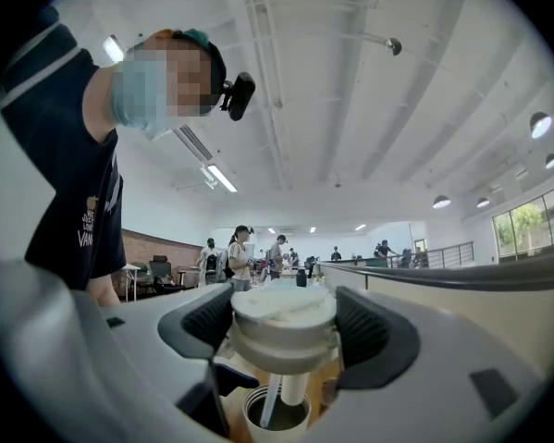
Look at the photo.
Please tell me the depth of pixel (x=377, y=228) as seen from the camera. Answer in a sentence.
From where the picture was taken, pixel (x=377, y=228) is about 442 centimeters away.
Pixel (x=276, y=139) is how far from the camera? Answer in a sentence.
Pixel (x=276, y=139) is at a depth of 253 centimeters.
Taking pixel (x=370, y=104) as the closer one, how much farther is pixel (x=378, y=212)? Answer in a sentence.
In this image, pixel (x=378, y=212) is behind pixel (x=370, y=104) by roughly 192 centimeters.
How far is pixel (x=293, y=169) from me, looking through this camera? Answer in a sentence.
Measured from the camera, pixel (x=293, y=169) is 375 centimeters away.
